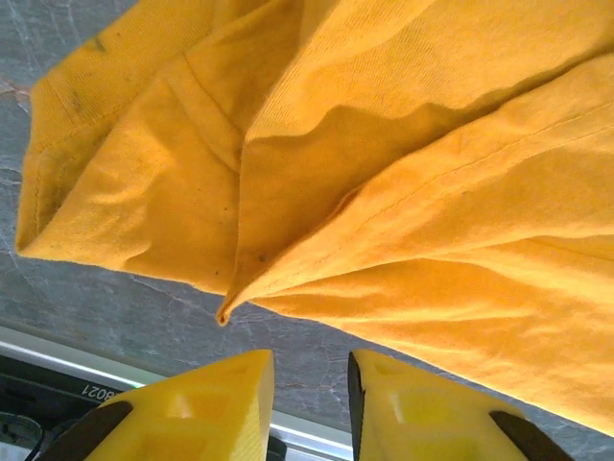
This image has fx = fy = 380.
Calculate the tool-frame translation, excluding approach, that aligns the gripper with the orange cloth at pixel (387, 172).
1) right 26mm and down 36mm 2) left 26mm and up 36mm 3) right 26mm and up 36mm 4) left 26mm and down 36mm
3

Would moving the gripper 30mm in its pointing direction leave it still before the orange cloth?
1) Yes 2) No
1

